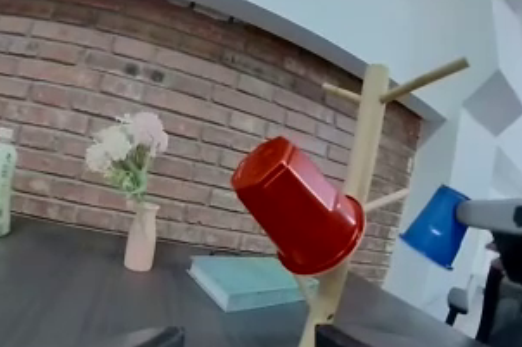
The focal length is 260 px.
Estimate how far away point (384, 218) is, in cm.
99.9
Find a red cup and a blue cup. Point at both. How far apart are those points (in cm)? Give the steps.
Red cup: at (315, 223), depth ≈ 15.6 cm
Blue cup: at (438, 237), depth ≈ 22.4 cm
Difference across the image ≈ 15.1 cm
Depth difference = 22.4 − 15.6 = 6.8 cm
Distance = √(difference across the image² + depth difference²) = √(15.1² + 6.8²) = 16.6 cm
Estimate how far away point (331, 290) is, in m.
0.203
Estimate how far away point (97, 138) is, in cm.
41.3
